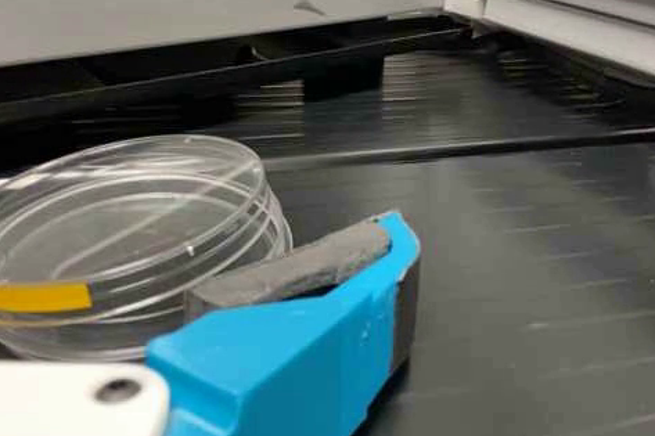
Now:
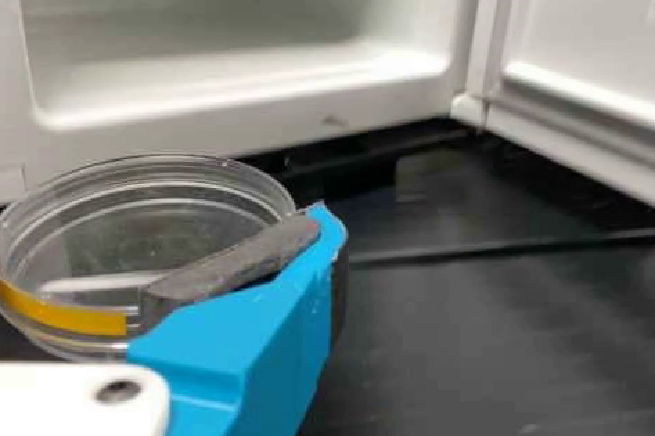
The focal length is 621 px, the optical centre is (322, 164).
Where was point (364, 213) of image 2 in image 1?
[346, 113]
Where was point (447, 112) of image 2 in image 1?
[440, 6]
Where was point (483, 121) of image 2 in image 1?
[481, 12]
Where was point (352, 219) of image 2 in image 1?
[329, 118]
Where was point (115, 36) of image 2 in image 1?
out of view
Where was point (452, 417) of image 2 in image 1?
[442, 317]
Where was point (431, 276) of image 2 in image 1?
[418, 172]
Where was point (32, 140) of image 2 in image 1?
out of view
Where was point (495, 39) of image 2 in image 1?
out of view
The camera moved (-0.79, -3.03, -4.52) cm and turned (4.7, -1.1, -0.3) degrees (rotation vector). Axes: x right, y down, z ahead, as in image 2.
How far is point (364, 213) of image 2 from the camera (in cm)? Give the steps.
Match in image 1: (346, 113)
Lens distortion: small
Without the rotation = (346, 113) rotated by (-4.7, 1.1, 0.3) degrees = (358, 164)
Parallax in y = 164 − 213 = -49 px
Pixels from centre = 164 − 164 = 0 px
Depth = (focal length × move down − pixels from centre × move ahead) ÷ parallax = (621 × (-3.03) − 0 × (-4.52)) ÷ (-49) = (-1881.63 − 0) ÷ (-49) = -1881.63 ÷ (-49) = 38.4 cm
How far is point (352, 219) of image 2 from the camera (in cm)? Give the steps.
Match in image 1: (329, 118)
Lens distortion: small
Without the rotation = (329, 118) rotated by (-4.7, 1.1, 0.3) degrees = (341, 169)
Parallax in y = 169 − 219 = -50 px
Pixels from centre = 169 − 164 = 5 px
Depth = (focal length × move down − pixels from centre × move ahead) ÷ parallax = (621 × (-3.03) − 5 × (-4.52)) ÷ (-50) = (-1881.63 − (-22.6)) ÷ (-50) = -1859.03 ÷ (-50) = 37.2 cm
